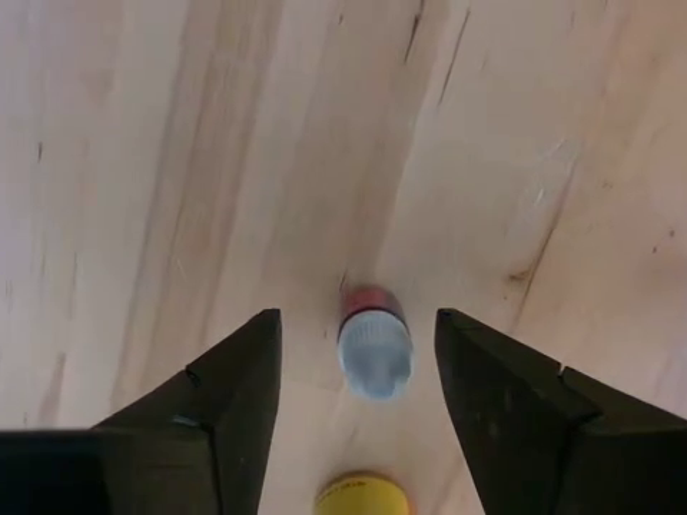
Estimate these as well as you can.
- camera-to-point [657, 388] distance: 14.2 centimeters.
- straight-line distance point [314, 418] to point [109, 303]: 7.4 centimeters.
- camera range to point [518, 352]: 8.2 centimeters.
